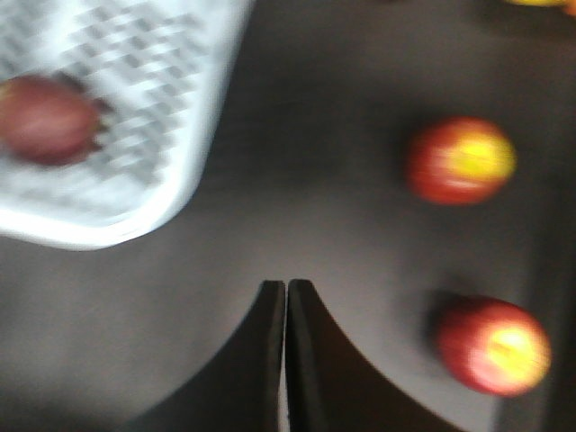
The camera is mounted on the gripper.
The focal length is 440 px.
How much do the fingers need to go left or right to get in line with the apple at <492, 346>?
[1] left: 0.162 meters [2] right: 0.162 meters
2
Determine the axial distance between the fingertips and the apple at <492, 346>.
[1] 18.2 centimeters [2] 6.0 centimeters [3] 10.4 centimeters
1
